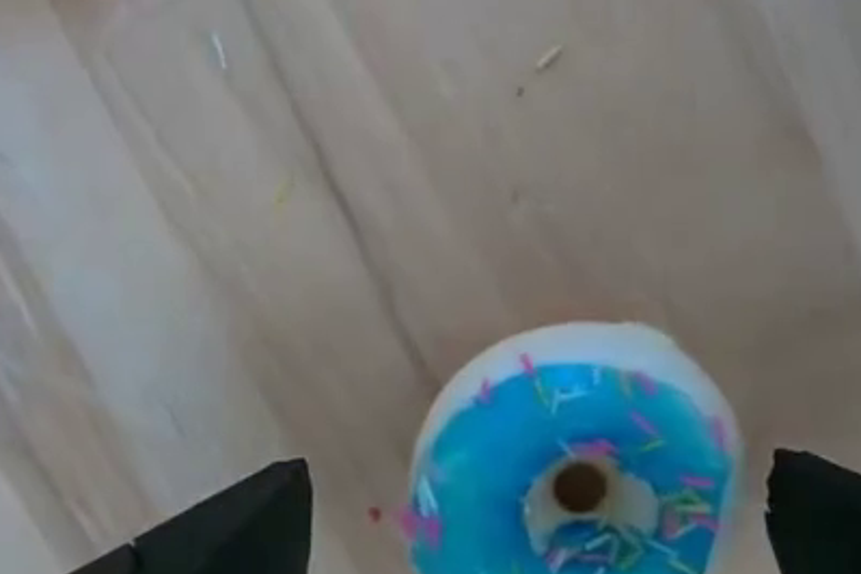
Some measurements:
What is the Euclidean distance from the gripper fingertips to the large blue sprinkled donut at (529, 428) (mm)? -> 17 mm
